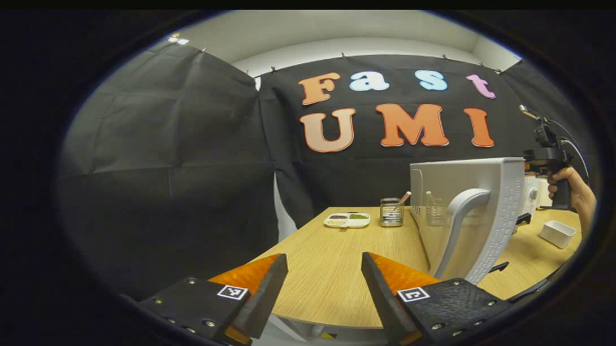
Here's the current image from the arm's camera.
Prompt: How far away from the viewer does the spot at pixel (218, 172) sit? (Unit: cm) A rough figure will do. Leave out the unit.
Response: 84

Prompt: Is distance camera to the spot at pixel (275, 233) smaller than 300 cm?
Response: Yes.

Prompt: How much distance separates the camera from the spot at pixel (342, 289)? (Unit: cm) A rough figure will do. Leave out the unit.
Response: 25

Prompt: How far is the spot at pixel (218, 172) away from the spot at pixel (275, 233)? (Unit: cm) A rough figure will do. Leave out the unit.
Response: 59

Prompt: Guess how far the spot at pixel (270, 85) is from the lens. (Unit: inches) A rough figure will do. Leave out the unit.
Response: 45

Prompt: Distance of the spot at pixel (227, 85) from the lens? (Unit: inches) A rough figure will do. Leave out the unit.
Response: 37

